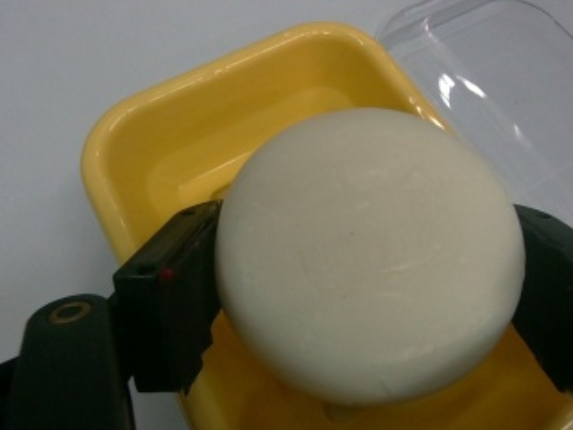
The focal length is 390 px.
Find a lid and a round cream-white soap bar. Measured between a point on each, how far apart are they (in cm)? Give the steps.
Lid: at (547, 77), depth ≈ 15.9 cm
Round cream-white soap bar: at (369, 248), depth ≈ 7.2 cm
Difference across the image ≈ 10.5 cm
Depth difference = 15.9 - 7.2 = 8.7 cm
Distance = sqrt(difference across the image^2 + depth difference^2) = sqrt(10.5^2 + 8.7^2) = 13.6 cm
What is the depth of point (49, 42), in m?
0.157
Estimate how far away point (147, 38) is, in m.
0.159
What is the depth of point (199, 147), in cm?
12.9
